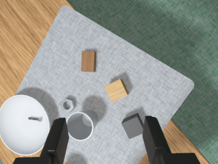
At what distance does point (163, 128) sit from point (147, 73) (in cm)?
15.6

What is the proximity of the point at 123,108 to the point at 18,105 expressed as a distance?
13.45 inches

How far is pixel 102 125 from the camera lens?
474 millimetres

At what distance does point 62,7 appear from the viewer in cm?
49.3

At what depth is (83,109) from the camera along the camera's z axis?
0.486 meters

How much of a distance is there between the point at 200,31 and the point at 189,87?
0.759 meters

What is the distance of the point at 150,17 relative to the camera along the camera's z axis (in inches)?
42.06

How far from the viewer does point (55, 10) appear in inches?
19.64

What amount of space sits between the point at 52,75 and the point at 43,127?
0.169m

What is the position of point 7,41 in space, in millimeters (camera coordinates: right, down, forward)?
(-341, -135, 541)

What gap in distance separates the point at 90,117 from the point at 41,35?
1.014 ft

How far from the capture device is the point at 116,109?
1.519ft

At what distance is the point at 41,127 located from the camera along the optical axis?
0.514 m

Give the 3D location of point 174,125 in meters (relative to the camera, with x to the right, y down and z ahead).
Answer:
(0.176, 0.116, 0.429)

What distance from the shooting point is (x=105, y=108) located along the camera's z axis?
47.0cm

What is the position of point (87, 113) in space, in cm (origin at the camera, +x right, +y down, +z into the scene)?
(-5.6, 8.1, 40.7)

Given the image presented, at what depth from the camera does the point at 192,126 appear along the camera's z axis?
3.361ft

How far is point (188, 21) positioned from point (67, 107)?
3.071ft
